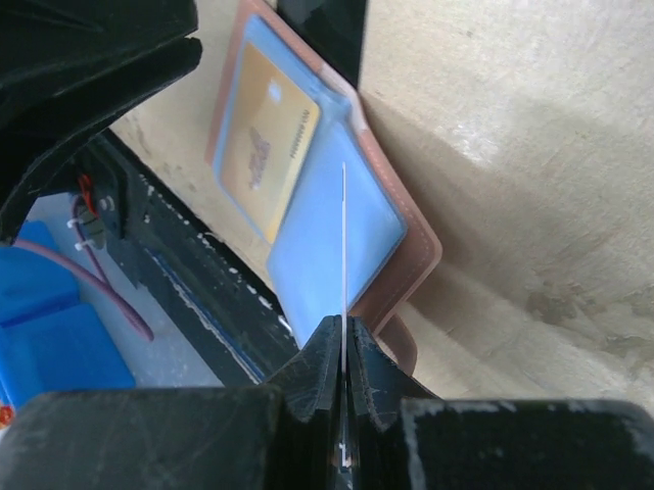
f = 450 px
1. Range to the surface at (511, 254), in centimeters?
15.2 centimeters
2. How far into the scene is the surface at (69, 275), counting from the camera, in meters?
0.594 meters
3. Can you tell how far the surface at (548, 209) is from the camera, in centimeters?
13.8 centimeters
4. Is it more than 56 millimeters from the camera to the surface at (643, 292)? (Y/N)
Y
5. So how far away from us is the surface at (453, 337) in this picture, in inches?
7.2 inches
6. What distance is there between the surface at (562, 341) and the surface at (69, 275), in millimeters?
611 millimeters
